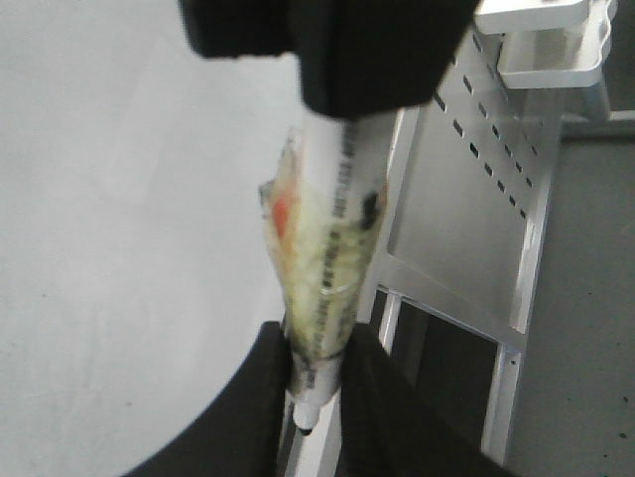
Looking at this photo, what's the depth of the surface at (328,309)?
Maybe 94 millimeters.
Do you think the surface at (411,156) or the surface at (375,448) is closer to the camera?
The surface at (375,448) is closer to the camera.
Tell me which of the surface at (469,266) and the surface at (57,68) sits nearer to the lens.
It looks like the surface at (57,68) is nearer.
Which is farther away in this picture, the surface at (140,65) or the surface at (255,361)?
It would be the surface at (140,65).
Can you estimate how far the surface at (328,309) is from the surface at (140,65)?
Around 110 millimeters, point to point.
